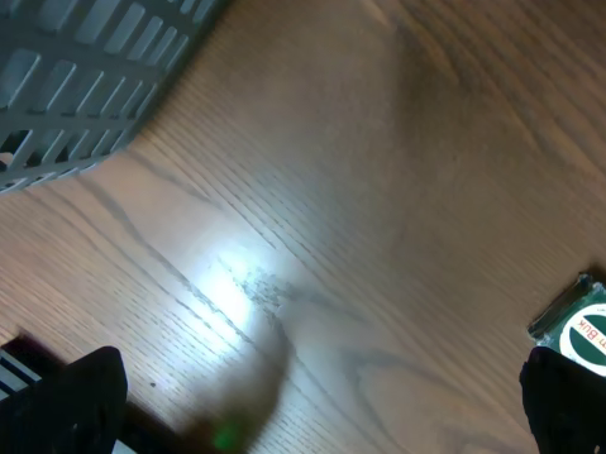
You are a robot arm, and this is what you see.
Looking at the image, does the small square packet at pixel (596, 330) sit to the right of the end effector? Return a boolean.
true

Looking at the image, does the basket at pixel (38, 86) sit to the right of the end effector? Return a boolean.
false

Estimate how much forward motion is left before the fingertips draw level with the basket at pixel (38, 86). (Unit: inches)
around 4.1 in

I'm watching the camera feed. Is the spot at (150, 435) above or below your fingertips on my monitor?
below

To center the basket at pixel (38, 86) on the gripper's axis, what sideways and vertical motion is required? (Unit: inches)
left: 4.5 in and up: 2.0 in

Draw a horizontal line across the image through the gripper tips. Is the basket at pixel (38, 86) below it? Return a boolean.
false

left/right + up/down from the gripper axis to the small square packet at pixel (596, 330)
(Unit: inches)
right: 7.8 in and down: 4.8 in

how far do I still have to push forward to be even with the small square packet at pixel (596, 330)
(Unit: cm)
around 15.7 cm

